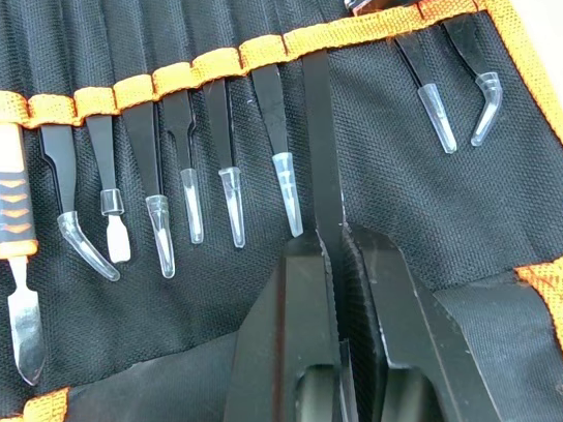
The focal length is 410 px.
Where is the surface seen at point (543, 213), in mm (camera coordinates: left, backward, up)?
(-69, -103, -1)

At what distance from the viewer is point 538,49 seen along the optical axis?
0.387 ft

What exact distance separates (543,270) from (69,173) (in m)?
0.13

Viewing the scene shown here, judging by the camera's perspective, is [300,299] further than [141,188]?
No

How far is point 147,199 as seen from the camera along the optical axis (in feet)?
0.38

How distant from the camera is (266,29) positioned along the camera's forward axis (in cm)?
12.6

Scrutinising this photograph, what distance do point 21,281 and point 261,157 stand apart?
72mm

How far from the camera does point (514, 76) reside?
0.11 m

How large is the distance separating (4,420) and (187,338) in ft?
0.16

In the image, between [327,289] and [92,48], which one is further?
[92,48]

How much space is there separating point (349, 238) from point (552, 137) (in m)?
0.07

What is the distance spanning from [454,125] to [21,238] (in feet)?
0.41

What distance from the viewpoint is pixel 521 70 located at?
0.12 metres

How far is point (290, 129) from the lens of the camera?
4.62 inches

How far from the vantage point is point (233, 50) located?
0.12m

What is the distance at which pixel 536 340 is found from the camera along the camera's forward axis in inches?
3.70

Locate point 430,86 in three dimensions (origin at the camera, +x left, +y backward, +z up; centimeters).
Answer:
(-4.4, -11.7, 3.7)

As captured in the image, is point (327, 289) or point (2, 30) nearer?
point (327, 289)

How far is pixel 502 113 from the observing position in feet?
0.36

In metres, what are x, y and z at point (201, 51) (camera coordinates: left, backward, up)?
(0.025, -0.127, 0.050)

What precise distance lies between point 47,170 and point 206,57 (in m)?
0.06
